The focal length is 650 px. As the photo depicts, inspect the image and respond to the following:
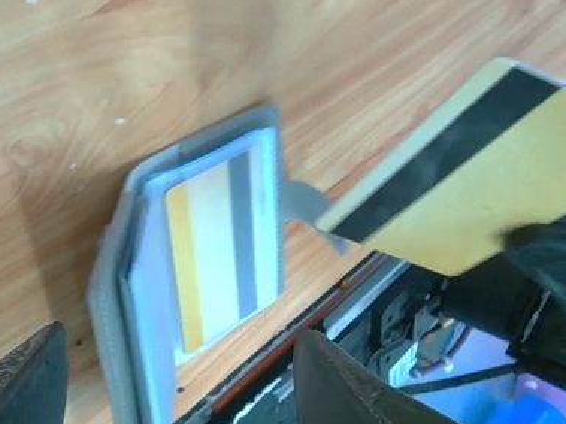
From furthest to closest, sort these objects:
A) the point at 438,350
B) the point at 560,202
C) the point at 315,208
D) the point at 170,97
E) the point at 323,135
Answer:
the point at 438,350 → the point at 323,135 → the point at 315,208 → the point at 170,97 → the point at 560,202

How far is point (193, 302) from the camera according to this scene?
0.279 m

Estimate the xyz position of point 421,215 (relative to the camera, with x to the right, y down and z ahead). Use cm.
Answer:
(4.0, 0.2, 20.0)

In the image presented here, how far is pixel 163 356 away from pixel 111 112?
8.9 centimetres

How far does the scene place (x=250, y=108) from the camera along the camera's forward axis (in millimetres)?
290

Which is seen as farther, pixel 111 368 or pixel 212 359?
pixel 212 359

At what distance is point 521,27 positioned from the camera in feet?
1.664

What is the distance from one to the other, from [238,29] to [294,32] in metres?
0.038

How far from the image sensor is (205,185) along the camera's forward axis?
0.263 meters

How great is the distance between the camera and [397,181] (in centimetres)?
19.0

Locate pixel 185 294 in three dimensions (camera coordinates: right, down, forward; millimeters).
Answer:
(-42, 36, 274)

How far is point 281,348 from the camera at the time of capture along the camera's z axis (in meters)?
0.383

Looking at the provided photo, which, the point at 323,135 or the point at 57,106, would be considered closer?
the point at 57,106

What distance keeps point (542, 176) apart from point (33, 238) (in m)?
0.159

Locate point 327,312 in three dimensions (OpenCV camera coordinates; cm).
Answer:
(2.7, 6.4, 41.6)

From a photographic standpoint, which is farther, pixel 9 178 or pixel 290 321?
pixel 290 321

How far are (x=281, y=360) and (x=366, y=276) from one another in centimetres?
8.8

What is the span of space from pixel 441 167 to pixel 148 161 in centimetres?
11.4

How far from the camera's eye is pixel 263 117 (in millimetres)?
292

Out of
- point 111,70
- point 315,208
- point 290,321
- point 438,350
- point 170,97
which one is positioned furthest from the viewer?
point 438,350

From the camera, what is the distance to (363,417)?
3.73 inches

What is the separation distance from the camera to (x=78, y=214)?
0.752 feet

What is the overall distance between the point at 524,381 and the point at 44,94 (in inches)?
30.60
